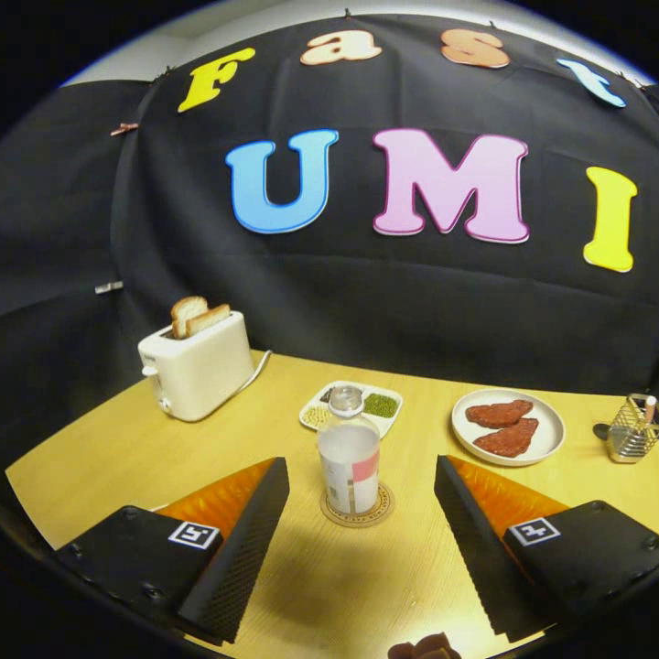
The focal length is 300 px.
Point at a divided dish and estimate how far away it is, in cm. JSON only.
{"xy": [372, 407], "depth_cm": 49.7}
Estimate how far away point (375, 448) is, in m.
0.250
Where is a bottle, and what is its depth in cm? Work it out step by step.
Position in the image: (349, 462)
Edges: (318, 450), (378, 450)
Size in the image = 378 - 318 = 60 px
Physical size ≈ 5.2 cm
Distance = focal length × physical size / size in the image = 300 × 5.2 / 60 = 26.0 cm
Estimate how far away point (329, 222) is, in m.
0.657
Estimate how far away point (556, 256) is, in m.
0.557
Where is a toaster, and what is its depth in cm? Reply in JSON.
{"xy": [198, 366], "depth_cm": 47.6}
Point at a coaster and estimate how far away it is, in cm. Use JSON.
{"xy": [358, 513], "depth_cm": 29.4}
